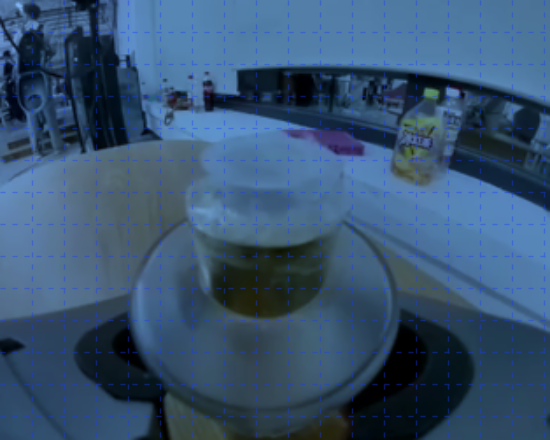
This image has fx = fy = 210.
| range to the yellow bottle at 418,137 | 371 millimetres |
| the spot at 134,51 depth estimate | 1619 millimetres |
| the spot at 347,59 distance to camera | 498 millimetres |
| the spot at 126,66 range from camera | 1716 millimetres |
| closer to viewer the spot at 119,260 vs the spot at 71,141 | the spot at 119,260 |
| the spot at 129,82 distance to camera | 1678 millimetres |
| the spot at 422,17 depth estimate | 312 millimetres |
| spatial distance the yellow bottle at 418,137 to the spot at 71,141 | 3360 millimetres |
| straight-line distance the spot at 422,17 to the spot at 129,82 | 2540 millimetres |
